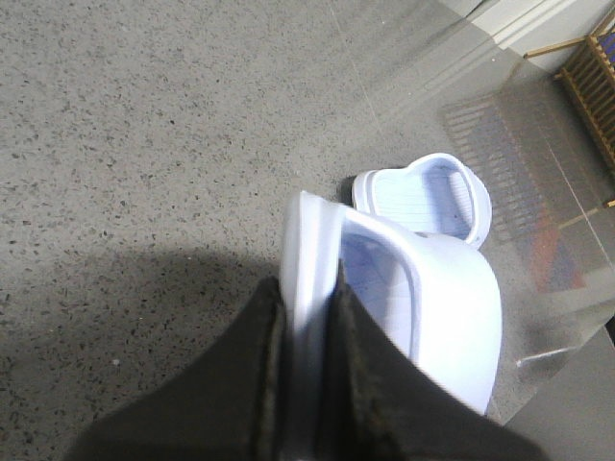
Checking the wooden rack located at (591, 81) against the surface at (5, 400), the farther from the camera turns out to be the wooden rack located at (591, 81).
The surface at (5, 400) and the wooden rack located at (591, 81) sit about 58 inches from each other.
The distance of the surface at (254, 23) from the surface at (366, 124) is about 6 inches.
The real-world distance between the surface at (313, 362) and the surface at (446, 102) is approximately 25 inches.
